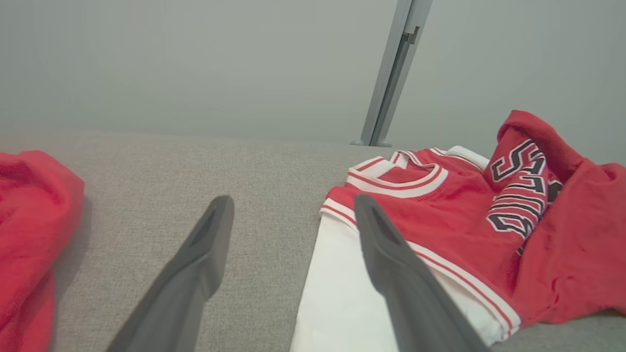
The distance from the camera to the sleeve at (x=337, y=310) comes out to nineteen centimetres.
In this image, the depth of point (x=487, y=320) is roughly nineteen centimetres.
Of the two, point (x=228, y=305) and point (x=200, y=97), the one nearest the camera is point (x=228, y=305).
